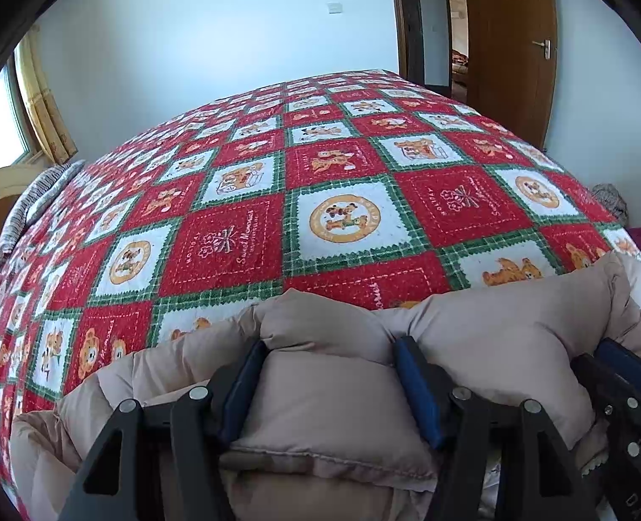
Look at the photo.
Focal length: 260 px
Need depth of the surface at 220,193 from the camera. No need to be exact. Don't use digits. Two hundred twenty-eight millimetres.
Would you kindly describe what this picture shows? Two black grippers hold a puffy beige quilted item at the edge of a bed covered with a red, white and green bedspread decorated with teddy bears, in a room with pale walls and an open brown door.
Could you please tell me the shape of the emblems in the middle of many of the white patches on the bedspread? Many of them are round.
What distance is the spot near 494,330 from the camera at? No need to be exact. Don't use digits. Ninety-three millimetres.
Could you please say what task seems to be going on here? Handling or folding a puffy beige item on a bed
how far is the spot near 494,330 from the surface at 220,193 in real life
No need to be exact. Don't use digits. Two hundred thirty-seven millimetres.
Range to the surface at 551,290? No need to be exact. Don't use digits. Ninety-six millimetres.
